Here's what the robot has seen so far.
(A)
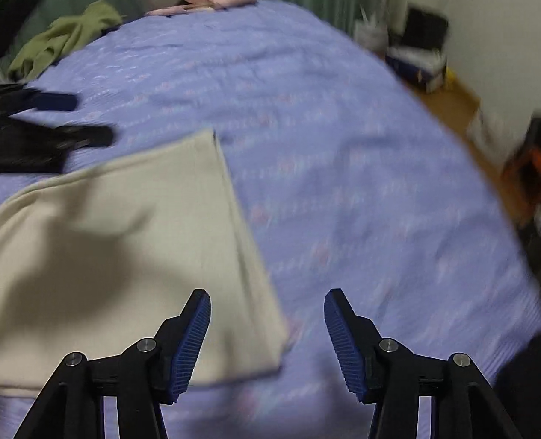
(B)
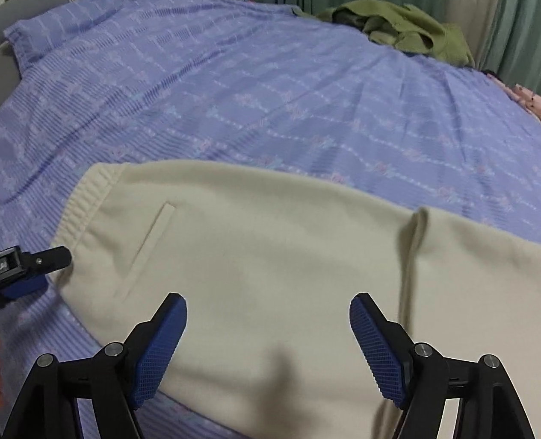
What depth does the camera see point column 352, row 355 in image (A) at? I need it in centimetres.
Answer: I'd say 7.5 centimeters.
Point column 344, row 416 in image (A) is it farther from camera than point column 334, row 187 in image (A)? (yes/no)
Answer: no
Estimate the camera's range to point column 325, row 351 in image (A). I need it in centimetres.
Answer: Somewhere near 17.0 centimeters.
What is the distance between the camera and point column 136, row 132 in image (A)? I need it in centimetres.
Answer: Approximately 28.2 centimeters.
